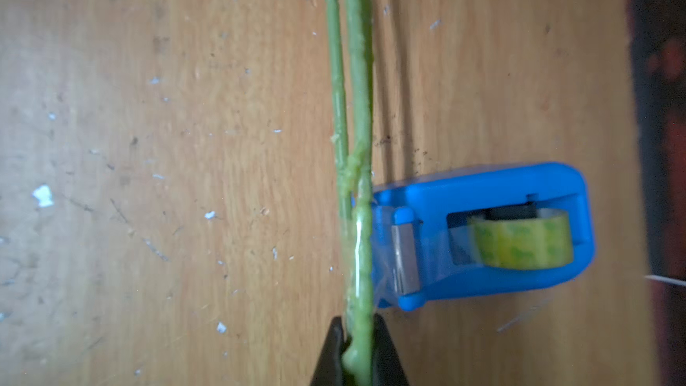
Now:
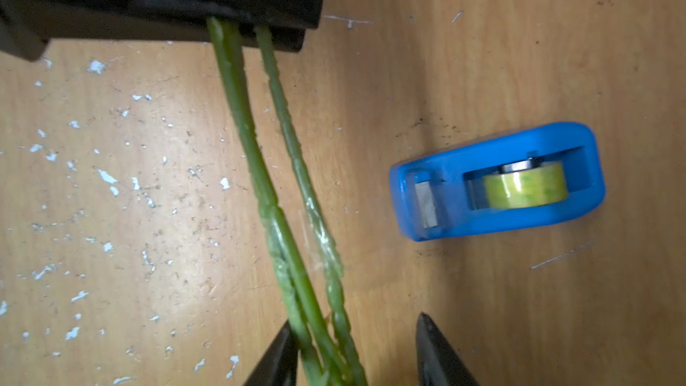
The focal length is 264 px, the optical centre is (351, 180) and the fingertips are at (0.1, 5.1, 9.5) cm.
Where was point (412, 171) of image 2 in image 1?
[390, 207]
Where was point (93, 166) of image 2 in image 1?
out of view
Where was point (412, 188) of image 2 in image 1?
[389, 231]
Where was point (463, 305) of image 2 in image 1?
out of view
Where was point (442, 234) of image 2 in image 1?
[423, 298]
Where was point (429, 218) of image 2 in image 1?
[411, 277]
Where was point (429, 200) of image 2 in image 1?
[412, 250]
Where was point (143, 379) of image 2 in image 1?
out of view
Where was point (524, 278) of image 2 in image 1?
[490, 344]
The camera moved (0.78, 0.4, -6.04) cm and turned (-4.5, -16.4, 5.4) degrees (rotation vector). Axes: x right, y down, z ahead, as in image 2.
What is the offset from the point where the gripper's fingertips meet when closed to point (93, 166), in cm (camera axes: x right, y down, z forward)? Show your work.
Same point in image 1: out of view, so can't triangulate
Depth by eye ≈ 18.8 cm
Right of the camera = (x - centre x) · depth / focal length = (93 - 351) · 18.8 / 264 = -18.4 cm
Down from the camera = (y - centre y) · depth / focal length = (166 - 180) · 18.8 / 264 = -1.0 cm
From the fingertips = (right, down, depth) - fingertips = (-18.4, -1.0, 18.8) - (0.1, 5.1, 9.5) = (-18.5, -6.1, 9.3) cm
Between the fingers? no
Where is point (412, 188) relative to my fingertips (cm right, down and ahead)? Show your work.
Same point in image 1: (389, 231)
Lens distortion: small
Corrected for the turn = (389, 231) rotated by (4.5, 16.4, -5.4) degrees = (475, 205)
Parallax in x = 475 - 412 = 63 px
Pixels from centre = 475 - 351 = 124 px
Depth = (focal length · move right - pixels from centre · move ahead) / parallax = (264 · 0.78 - 124 · (-6.04)) / 63 = (205.92 - (-748.96)) / 63 = 954.88 / 63 = 15.2 cm
Right of the camera = (x - centre x) · depth / focal length = (412 - 351) · 15.2 / 264 = 3.5 cm
Down from the camera = (y - centre y) · depth / focal length = (188 - 180) · 15.2 / 264 = 0.5 cm
From the fingertips = (right, down, depth) - fingertips = (3.5, 0.5, 15.2) - (0.1, 5.1, 9.5) = (3.4, -4.6, 5.7) cm
Between the fingers? no
